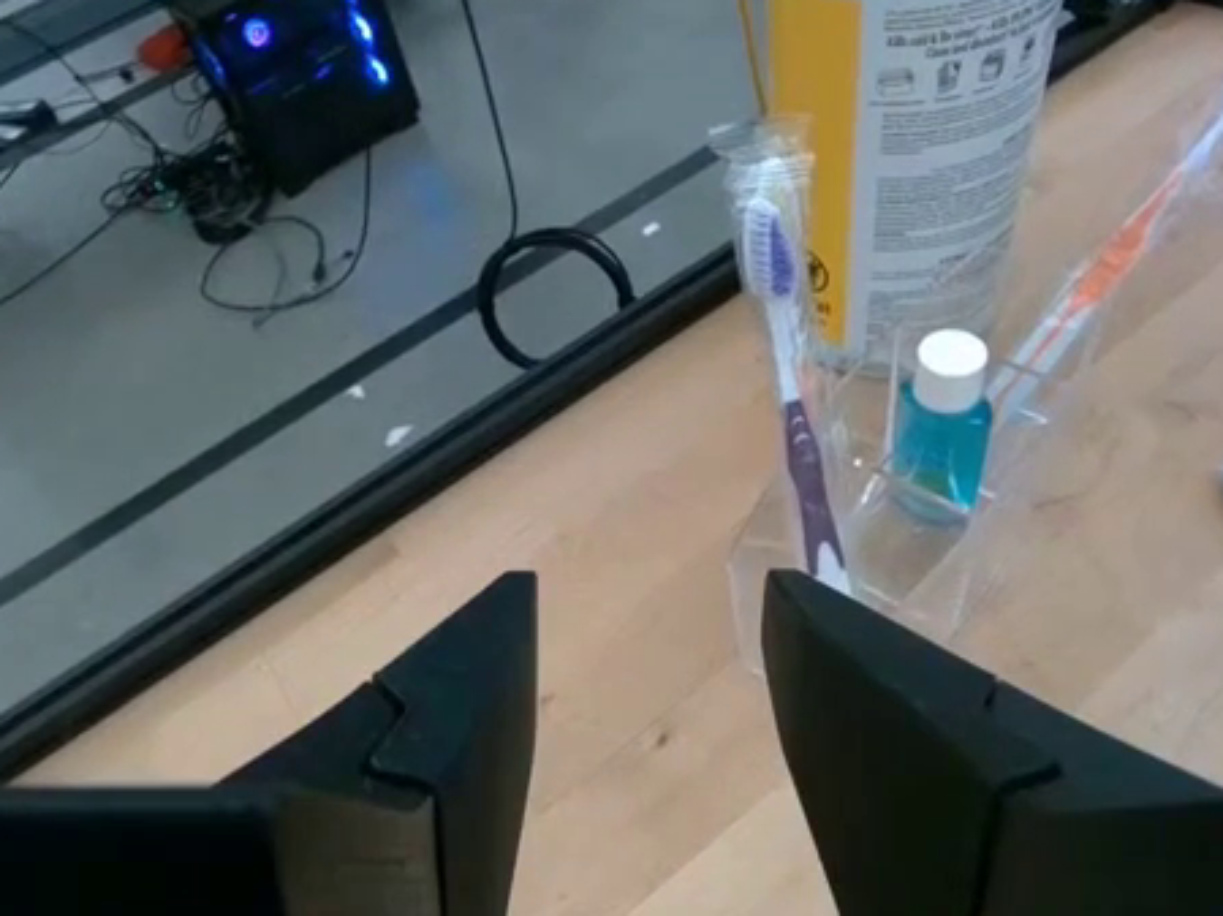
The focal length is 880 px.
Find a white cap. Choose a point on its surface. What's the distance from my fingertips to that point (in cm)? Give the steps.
Where the fingertips would meet: at (646, 600), depth ≈ 11.0 cm
White cap: at (952, 351), depth ≈ 30.3 cm
Forward = object depth − fingertip depth = 30.3 − 11.0 = 19.3 cm
Right of the fingertips ≈ 12.4 cm
Down from the fingertips ≈ -5.1 cm
Distance = √(forward² + right² + down²) = √(19.3² + 12.4² + (-5.1)²) = 23.5 cm
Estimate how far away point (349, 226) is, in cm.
219.0
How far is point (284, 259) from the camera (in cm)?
216.2
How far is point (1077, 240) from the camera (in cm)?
45.5
